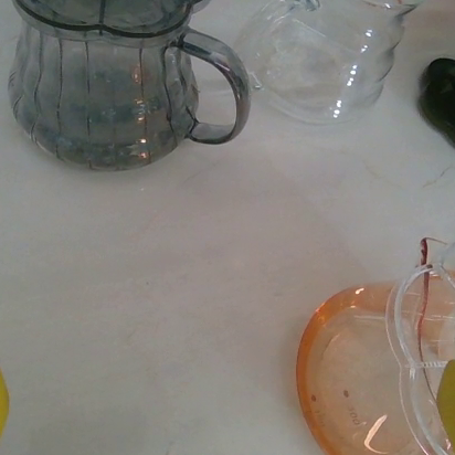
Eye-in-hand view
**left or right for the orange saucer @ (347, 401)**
right

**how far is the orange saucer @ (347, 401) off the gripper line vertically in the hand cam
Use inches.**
4.4 down

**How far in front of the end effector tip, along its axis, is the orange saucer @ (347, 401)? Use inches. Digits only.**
3.8

